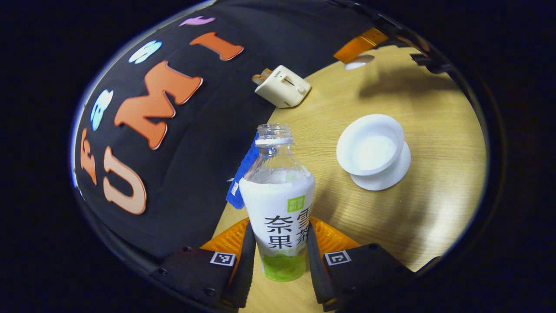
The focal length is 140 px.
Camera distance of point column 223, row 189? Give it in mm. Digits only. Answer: 558
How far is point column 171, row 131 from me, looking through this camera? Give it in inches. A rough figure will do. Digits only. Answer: 16
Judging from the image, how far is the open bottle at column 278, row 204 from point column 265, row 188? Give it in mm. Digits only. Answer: 14
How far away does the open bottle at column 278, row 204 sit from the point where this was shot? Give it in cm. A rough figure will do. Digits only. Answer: 8
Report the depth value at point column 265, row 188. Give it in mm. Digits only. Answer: 83
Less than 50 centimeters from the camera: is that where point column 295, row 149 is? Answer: Yes.
